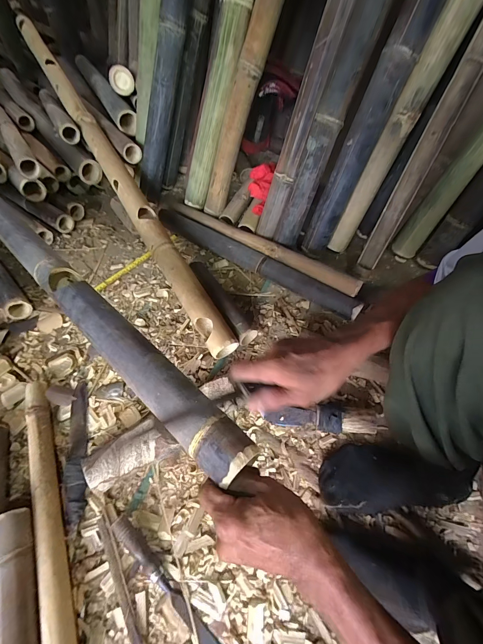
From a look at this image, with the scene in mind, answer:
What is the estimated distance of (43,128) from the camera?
1006 millimetres

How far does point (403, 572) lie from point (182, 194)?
1.06 meters

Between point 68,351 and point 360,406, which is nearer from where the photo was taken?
point 360,406

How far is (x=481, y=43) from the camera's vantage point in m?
0.51

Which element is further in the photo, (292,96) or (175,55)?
(292,96)

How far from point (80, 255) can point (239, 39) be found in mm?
690

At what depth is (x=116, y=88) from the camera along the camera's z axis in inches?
36.11

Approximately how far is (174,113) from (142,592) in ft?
3.62

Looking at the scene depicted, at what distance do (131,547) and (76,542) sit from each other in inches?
4.06

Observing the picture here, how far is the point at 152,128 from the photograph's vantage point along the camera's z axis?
0.80 metres

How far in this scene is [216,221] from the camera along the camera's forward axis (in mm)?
839

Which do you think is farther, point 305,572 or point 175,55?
point 175,55

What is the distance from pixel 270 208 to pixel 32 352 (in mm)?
697

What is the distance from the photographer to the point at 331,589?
0.24m

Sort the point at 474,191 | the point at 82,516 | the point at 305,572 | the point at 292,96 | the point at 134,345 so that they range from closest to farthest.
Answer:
the point at 305,572 → the point at 134,345 → the point at 82,516 → the point at 474,191 → the point at 292,96

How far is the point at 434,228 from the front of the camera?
0.75m

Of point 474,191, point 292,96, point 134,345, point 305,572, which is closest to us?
point 305,572

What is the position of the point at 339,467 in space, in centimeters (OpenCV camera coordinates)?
(17.6, 26.1, 50.9)

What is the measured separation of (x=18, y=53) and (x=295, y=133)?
62.00 inches

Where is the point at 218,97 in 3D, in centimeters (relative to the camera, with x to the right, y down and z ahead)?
(-6.0, -57.8, 73.3)

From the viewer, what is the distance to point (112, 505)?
501 mm

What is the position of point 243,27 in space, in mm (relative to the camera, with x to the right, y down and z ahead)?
(5, -677, 653)

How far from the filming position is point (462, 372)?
0.774ft
